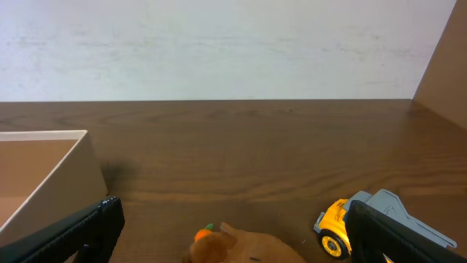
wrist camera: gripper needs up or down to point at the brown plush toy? Down
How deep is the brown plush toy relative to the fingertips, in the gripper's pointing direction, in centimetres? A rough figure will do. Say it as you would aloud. Seven centimetres
